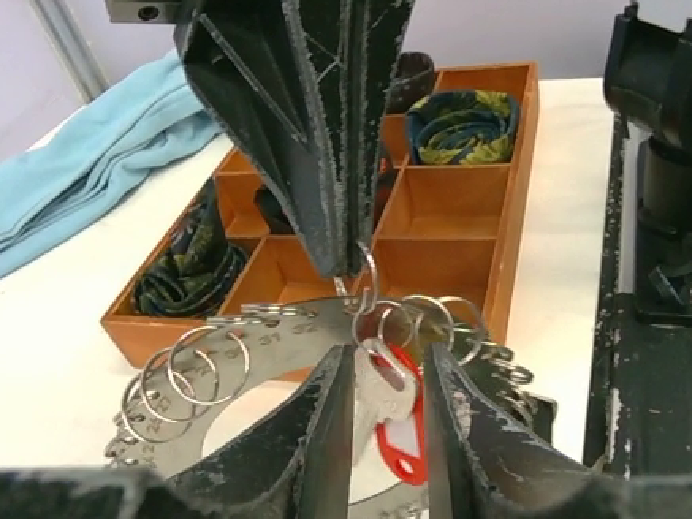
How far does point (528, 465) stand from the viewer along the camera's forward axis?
76 millimetres

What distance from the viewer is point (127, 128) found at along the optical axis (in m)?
0.657

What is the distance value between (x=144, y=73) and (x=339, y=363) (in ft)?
2.206

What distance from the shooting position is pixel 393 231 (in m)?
0.444

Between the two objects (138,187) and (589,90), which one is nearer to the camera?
(589,90)

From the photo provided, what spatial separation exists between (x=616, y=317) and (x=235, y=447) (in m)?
0.336

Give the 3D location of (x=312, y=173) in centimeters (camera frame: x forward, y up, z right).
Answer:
(16.8, 2.3, -0.9)

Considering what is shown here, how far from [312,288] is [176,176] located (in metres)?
0.273

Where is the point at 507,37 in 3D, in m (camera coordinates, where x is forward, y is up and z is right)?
(0.673, 0.245, 0.178)

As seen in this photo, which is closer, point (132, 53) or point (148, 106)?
point (148, 106)

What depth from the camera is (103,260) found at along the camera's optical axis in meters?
0.570

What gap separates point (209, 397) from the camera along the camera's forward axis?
0.599 feet

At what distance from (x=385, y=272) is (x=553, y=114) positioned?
0.884ft

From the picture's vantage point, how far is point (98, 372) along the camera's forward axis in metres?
0.455

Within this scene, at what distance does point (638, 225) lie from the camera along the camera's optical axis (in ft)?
1.356

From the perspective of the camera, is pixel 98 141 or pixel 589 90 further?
pixel 98 141

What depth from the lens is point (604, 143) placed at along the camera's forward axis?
522 millimetres

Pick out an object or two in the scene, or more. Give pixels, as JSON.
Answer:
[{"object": "red key tag", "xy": [395, 429]}]
